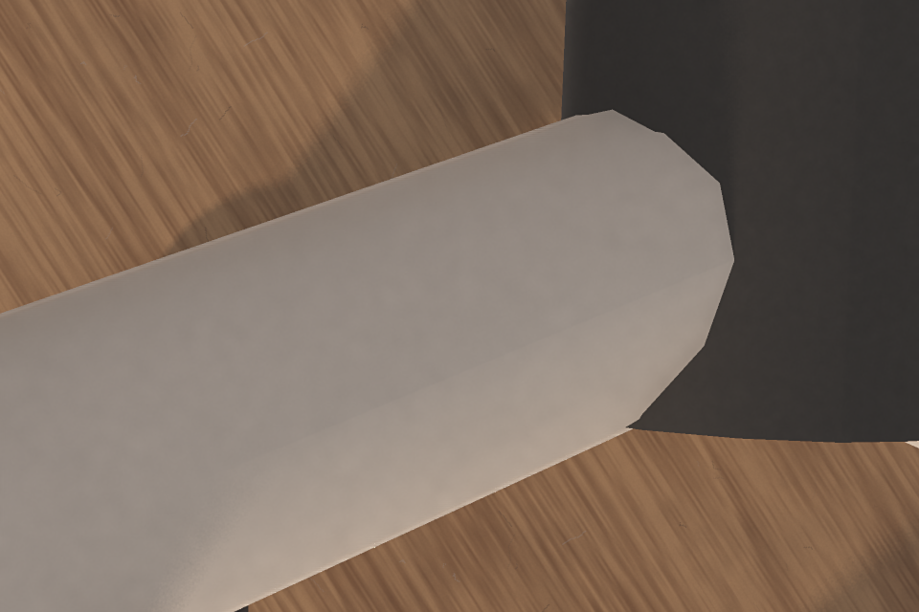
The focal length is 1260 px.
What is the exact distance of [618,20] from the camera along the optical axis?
28.6 centimetres

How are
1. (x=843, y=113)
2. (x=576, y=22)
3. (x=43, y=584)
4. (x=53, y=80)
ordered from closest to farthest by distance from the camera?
(x=43, y=584) → (x=843, y=113) → (x=576, y=22) → (x=53, y=80)

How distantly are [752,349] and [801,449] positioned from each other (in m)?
0.353

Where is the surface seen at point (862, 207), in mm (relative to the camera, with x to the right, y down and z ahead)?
(86, -21, 269)

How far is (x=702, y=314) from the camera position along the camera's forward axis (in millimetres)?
269

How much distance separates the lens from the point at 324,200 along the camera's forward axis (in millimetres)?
600

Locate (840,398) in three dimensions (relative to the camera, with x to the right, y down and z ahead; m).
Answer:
(0.081, 0.020, 0.268)

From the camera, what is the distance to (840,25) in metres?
0.267

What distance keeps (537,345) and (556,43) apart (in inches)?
14.71

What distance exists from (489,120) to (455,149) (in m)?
0.022

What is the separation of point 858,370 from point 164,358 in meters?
0.144

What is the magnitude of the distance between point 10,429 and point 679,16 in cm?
16.1

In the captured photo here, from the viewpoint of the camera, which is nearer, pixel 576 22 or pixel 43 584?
pixel 43 584

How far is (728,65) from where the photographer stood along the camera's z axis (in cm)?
27.0

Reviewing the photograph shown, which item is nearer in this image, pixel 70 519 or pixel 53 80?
pixel 70 519

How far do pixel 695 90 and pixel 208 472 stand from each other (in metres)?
0.131

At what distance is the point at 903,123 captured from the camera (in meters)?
0.273

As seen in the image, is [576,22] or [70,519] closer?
[70,519]

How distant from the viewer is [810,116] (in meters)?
0.267

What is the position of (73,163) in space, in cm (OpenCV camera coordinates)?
(-18.3, -6.7, 60.0)

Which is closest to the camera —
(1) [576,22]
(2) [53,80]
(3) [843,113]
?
(3) [843,113]

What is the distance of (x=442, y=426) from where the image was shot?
0.246m

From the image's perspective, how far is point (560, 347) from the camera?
0.254 metres
